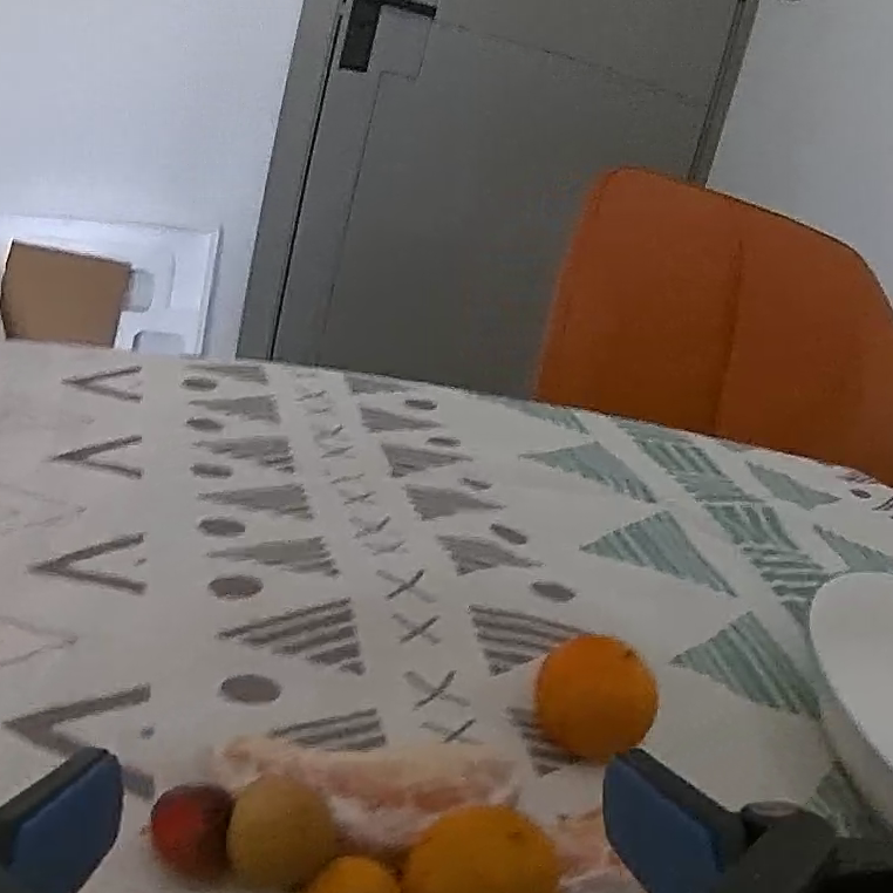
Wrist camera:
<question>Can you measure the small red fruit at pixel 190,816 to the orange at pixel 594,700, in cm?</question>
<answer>13.4 cm</answer>
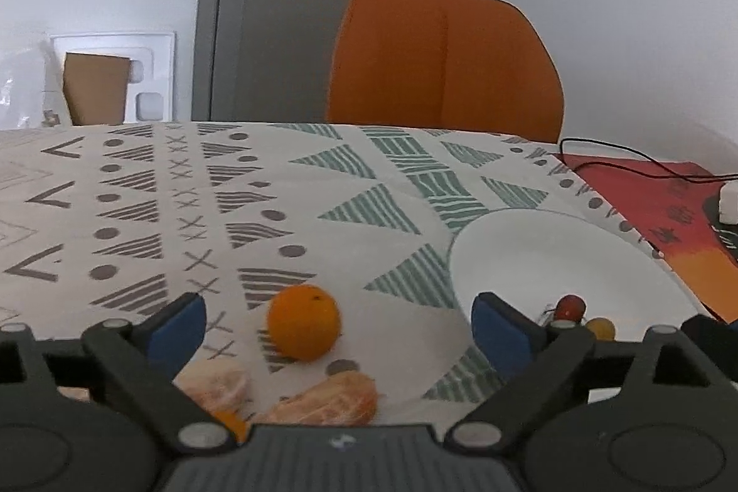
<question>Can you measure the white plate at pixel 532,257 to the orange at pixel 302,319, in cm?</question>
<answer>19.6 cm</answer>
